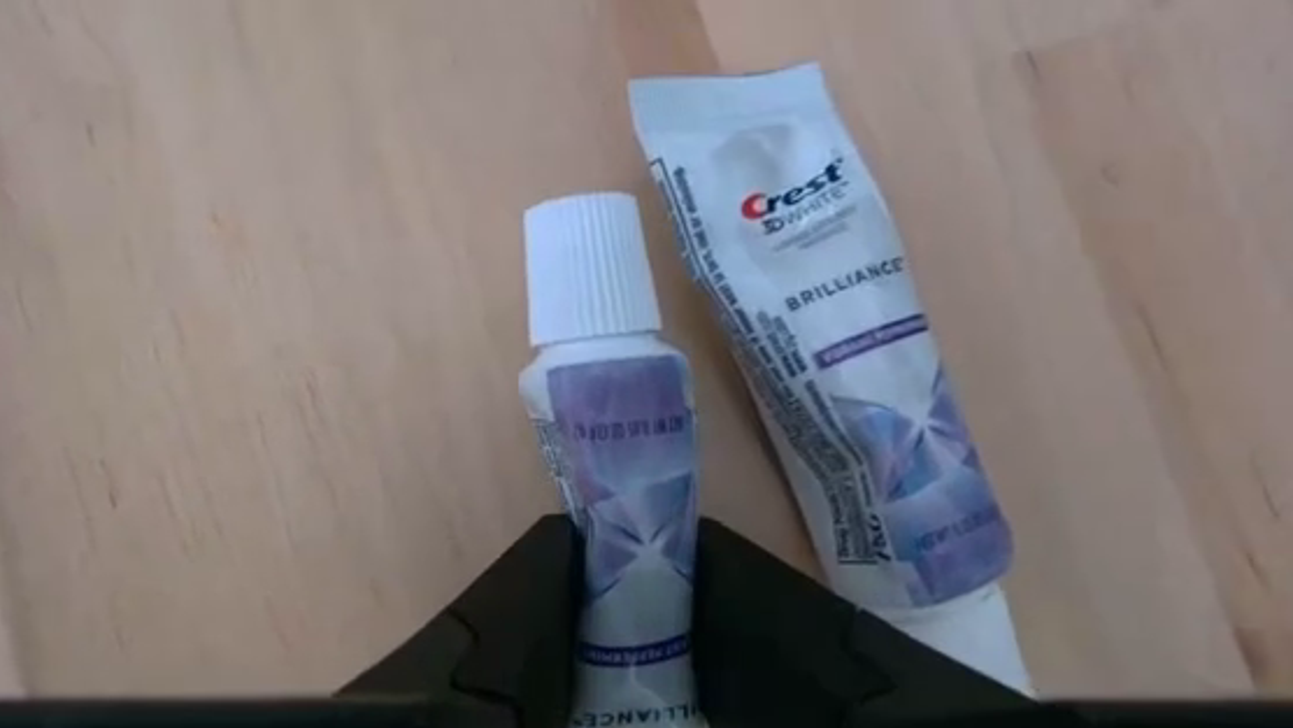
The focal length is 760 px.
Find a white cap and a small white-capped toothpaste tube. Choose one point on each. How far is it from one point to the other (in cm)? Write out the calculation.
White cap: pixel (594, 301), depth ~ 9.1 cm
Small white-capped toothpaste tube: pixel (791, 243), depth ~ 10.4 cm
Gap in the image plane ~ 3.0 cm
Depth gap = 10.4 - 9.1 = 1.3 cm
Total distance = sqrt(gap in the image plane**2 + depth gap**2) = sqrt(3.0**2 + 1.3**2) = 3.3 cm
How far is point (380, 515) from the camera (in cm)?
12.0
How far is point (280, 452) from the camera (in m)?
0.12
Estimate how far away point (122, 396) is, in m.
0.12
